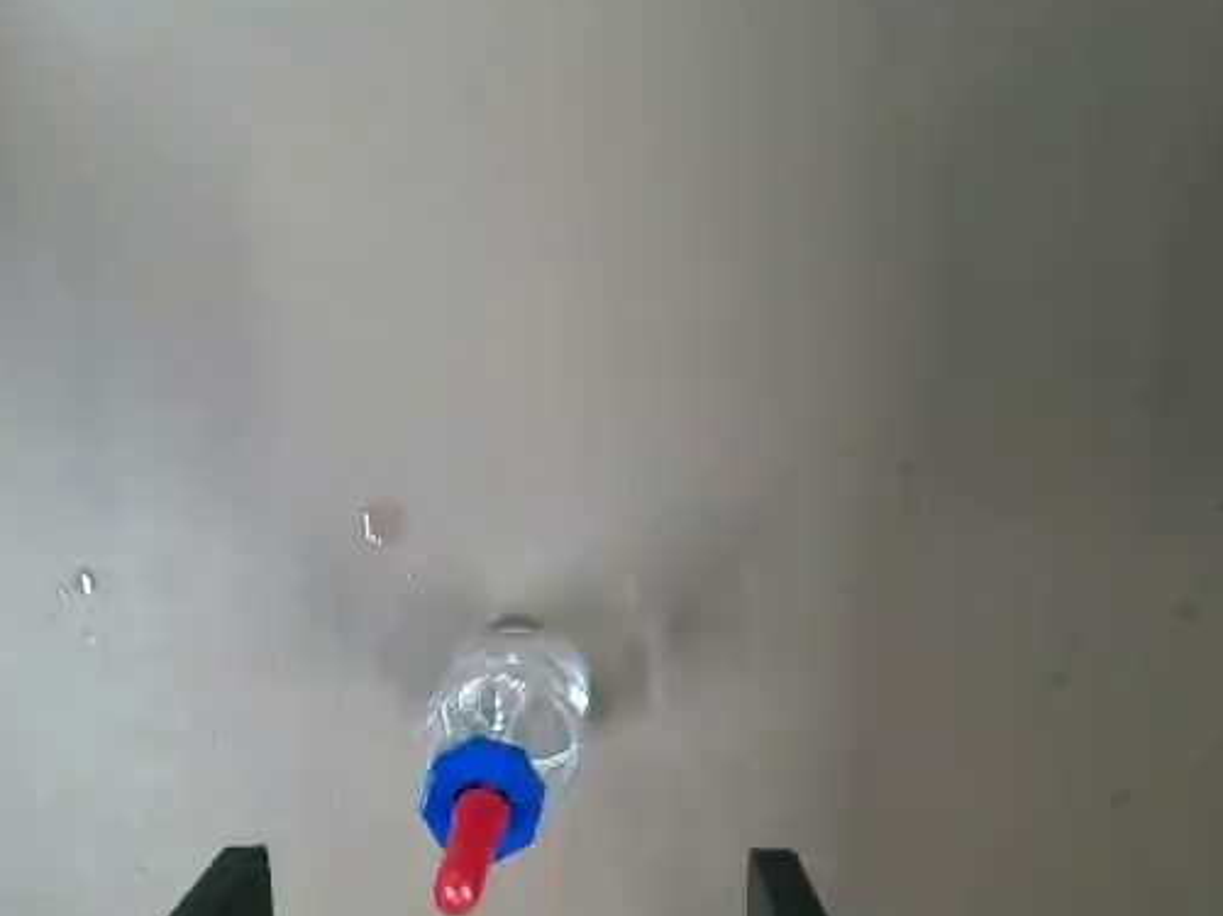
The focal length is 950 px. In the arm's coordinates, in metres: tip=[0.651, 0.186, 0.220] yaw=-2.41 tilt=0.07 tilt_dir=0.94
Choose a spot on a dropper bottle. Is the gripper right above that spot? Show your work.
Dropper bottle: pixel (496, 726)
Where the gripper would land: (583, 609)
Gap right in the picture ≈ -0.022 m
Gap up in the picture ≈ -0.019 m
Picture right, in the arm's axes = (cos(yaw), sin(yaw)) = (cos(-2.41), sin(-2.41)) = (-0.744, -0.668)
Picture up, in the arm's axes = (-sin(yaw), cos(yaw)) = (0.668, -0.744)
Move = gap right × picture right + gap up × picture up = -0.022 × (-0.744, -0.668) + (-0.019) × (0.668, -0.744) = (0.004, 0.029) m
New position = tip + move = (0.651, 0.186) + (0.004, 0.029) = (0.655, 0.215) m
Distance to move = √(0.004² + 0.029²) = 0.029 m
Lined up (within 0.02 m)? 0.029 ≥ 0.02, so no
